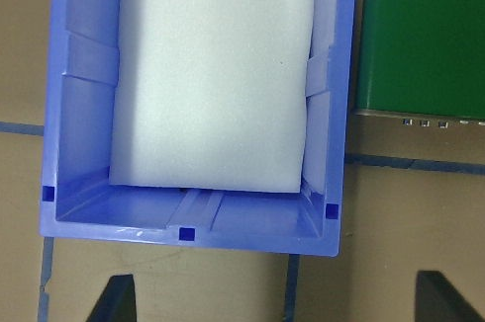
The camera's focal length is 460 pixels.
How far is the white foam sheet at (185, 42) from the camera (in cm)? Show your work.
Real size: about 16.7 cm
Edges: (119, 39), (307, 50)
Apparent size = sqrt((307 - 119)^2 + (50 - 39)^2) = 188 px
Depth = focal length * real size / apparent size = 460 * 16.7 / 188 = 40.9 cm
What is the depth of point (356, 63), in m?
0.40
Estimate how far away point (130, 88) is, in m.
0.41
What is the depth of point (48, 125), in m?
0.30
